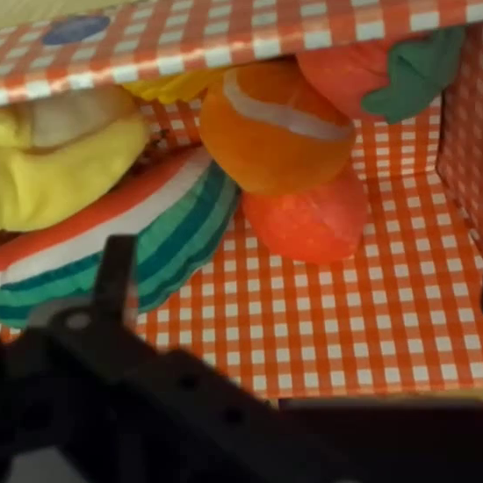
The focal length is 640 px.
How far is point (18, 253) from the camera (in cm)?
25.8
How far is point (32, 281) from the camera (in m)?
0.252
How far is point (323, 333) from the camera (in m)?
0.263
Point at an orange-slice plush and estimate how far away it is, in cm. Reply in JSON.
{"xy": [279, 137], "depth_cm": 22.3}
